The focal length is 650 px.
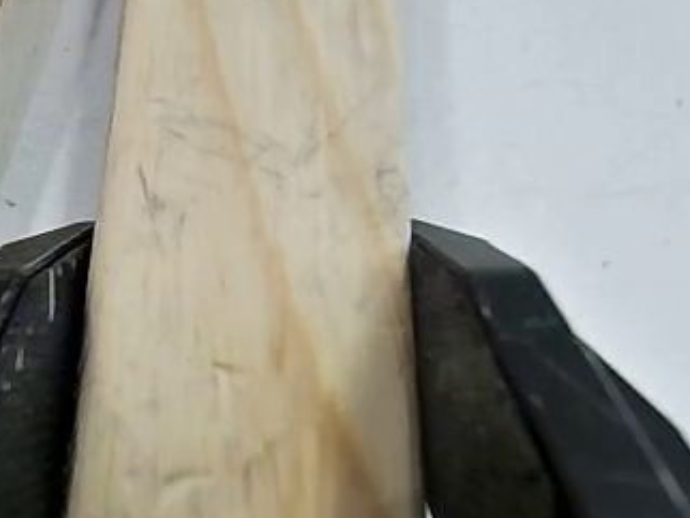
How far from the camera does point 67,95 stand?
0.110 metres

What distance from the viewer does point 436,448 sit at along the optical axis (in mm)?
79

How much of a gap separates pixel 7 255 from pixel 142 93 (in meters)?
0.029

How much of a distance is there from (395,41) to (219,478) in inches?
2.55

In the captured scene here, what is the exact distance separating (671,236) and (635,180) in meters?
0.011

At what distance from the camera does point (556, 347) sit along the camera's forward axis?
0.067 metres

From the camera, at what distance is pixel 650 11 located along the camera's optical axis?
13.4 cm

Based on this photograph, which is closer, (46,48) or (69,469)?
(69,469)

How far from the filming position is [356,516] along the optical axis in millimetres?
76

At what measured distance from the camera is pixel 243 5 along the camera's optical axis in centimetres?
9.2

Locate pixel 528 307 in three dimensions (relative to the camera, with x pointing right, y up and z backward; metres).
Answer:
(0.018, -0.005, -0.071)

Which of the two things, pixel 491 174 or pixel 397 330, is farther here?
pixel 491 174

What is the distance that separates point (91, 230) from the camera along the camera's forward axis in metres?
0.084

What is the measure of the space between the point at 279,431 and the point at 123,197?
0.035 metres

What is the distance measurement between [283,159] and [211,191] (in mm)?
11

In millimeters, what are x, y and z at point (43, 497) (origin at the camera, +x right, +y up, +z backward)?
(-33, -26, -70)

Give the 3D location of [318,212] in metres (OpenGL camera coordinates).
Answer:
(-0.004, 0.006, -0.086)

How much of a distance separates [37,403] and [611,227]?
0.322 feet

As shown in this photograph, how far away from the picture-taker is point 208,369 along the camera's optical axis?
77mm

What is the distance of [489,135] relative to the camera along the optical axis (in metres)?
0.123
